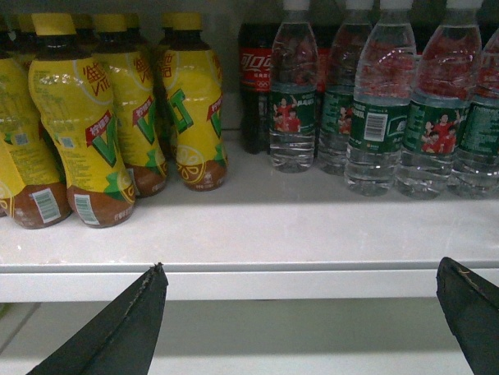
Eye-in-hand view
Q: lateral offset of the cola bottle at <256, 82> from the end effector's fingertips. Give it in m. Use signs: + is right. -0.024
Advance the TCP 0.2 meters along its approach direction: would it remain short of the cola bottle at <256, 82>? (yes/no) yes
